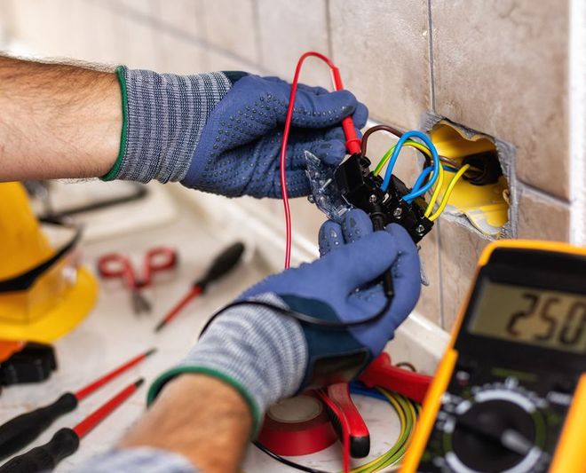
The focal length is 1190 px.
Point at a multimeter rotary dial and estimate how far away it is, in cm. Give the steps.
Location: (493, 430)
Edge pixels: (442, 434), (543, 427)
Size in the image = √((543 − 442)² + (434 − 427)²) = 101 px
True size ≈ 5.5 cm
Depth = focal length × true size ÷ size in the image = 1190 × 5.5 ÷ 101 = 64.8 cm
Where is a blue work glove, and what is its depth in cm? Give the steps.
Location: (314, 293)
Edge pixels: (152, 399), (415, 248)
Size in the image = √((415 − 152)² + (399 − 248)²) = 303 px
True size ≈ 17.5 cm
Depth = focal length × true size ÷ size in the image = 1190 × 17.5 ÷ 303 = 68.7 cm
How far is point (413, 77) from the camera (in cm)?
81.9
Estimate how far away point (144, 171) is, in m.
0.809
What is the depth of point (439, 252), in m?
0.851
